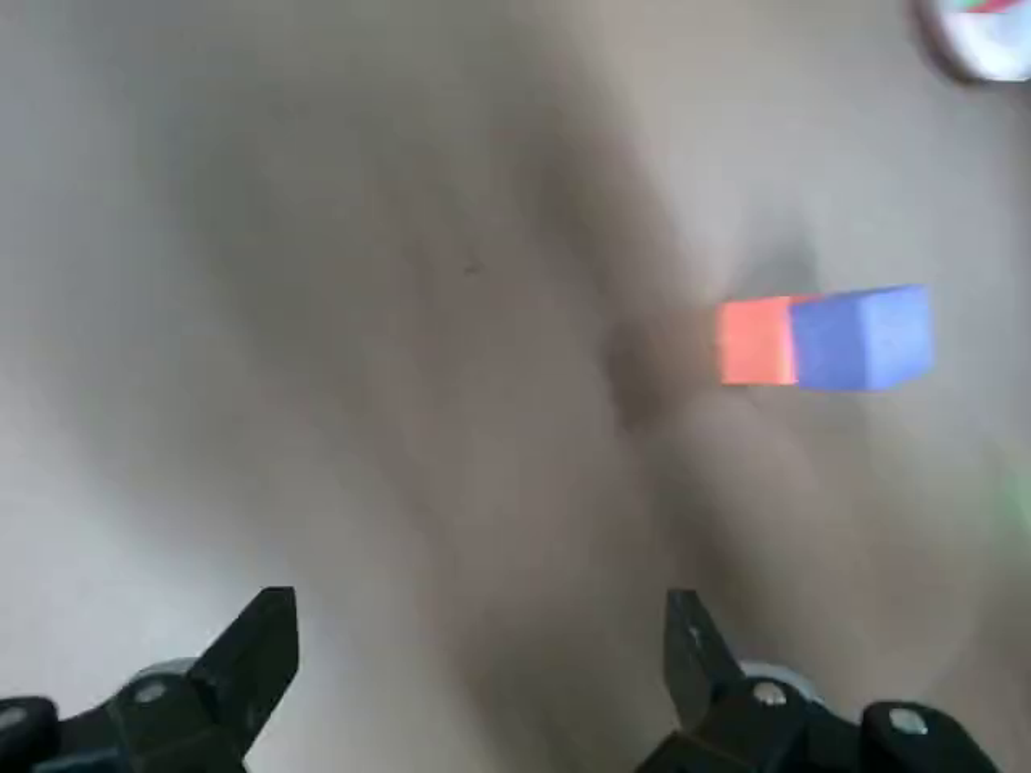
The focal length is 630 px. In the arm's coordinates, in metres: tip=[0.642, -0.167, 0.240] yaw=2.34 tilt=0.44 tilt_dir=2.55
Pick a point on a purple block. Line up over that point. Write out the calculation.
Purple block: pixel (867, 338)
Spot straight below the gripper: (344, 465)
Gap right in the picture ~ 0.298 m
Gap up in the picture ~ 0.076 m
Picture right, in the arm's axes = (cos(yaw), sin(yaw)) = (cos(2.34), sin(2.34)) = (-0.696, 0.718)
Picture up, in the arm's axes = (-sin(yaw), cos(yaw)) = (-0.718, -0.696)
Move = gap right * picture right + gap up * picture up = 0.298 * (-0.696, 0.718) + 0.076 * (-0.718, -0.696) = (-0.262, 0.161) m
Target = tip + move = (0.642, -0.167) + (-0.262, 0.161) = (0.380, -0.006) m
Distance to move = sqrt((-0.262)**2 + 0.161**2) = 0.308 m
Lined up before moving (within 0.02 m)? 0.308 >= 0.02, so no
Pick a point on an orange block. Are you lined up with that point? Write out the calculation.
Orange block: pixel (753, 329)
Spot straight below the gripper: (344, 465)
Gap right in the picture ~ 0.288 m
Gap up in the picture ~ 0.087 m
Picture right, in the arm's axes = (cos(yaw), sin(yaw)) = (cos(2.34), sin(2.34)) = (-0.696, 0.718)
Picture up, in the arm's axes = (-sin(yaw), cos(yaw)) = (-0.718, -0.696)
Move = gap right * picture right + gap up * picture up = 0.288 * (-0.696, 0.718) + 0.087 * (-0.718, -0.696) = (-0.263, 0.146) m
Target = tip + move = (0.642, -0.167) + (-0.263, 0.146) = (0.379, -0.021) m
Distance to move = sqrt((-0.263)**2 + 0.146**2) = 0.301 m
Lined up (within 0.02 m)? 0.301 >= 0.02, so no
